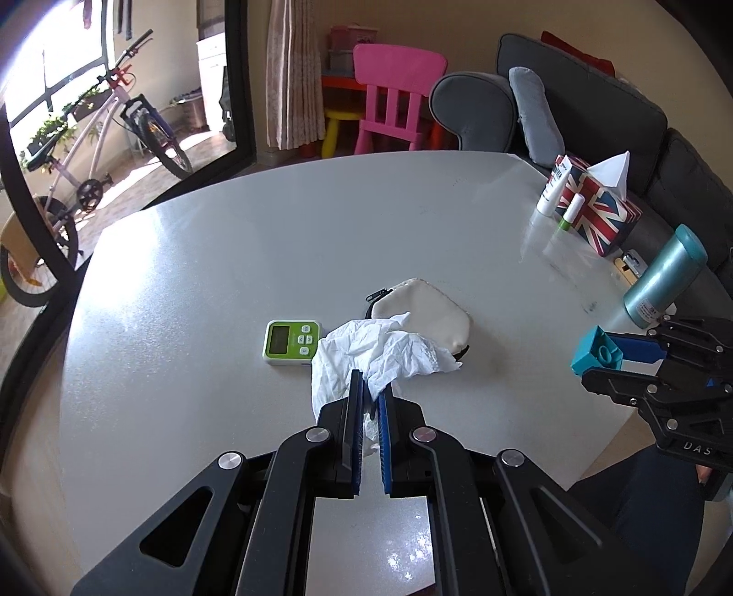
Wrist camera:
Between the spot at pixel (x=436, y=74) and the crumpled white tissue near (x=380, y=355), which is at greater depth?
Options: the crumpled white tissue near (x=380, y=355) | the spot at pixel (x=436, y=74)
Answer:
the spot at pixel (x=436, y=74)
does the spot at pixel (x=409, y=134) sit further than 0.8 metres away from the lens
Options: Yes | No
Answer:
Yes
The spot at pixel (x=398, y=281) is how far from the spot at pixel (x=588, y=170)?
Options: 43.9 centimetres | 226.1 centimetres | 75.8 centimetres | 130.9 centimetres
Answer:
43.9 centimetres
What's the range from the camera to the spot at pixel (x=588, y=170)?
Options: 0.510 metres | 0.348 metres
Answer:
0.348 metres
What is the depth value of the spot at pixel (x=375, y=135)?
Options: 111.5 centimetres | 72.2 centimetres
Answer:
111.5 centimetres
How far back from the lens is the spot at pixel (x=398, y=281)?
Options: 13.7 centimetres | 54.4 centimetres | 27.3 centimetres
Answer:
27.3 centimetres
